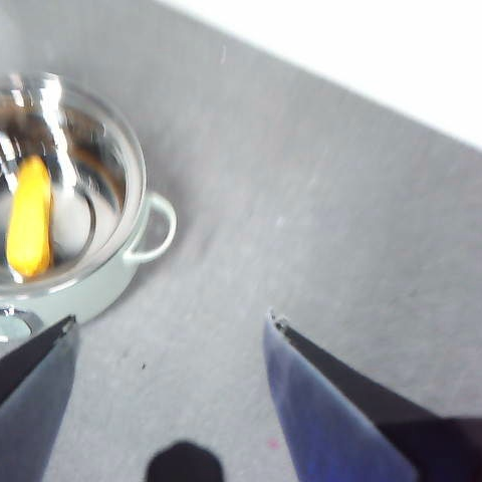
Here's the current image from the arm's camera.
In which direction and by how much should the end effector translate sideways to align with the corn? [millimeters] Answer in JSON. Use signs: + is right.
Answer:
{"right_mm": -151}
how far forward along the tool axis is the corn relative to the finger tips
[millimeters] Answer in JSON.
Answer:
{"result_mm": 338}
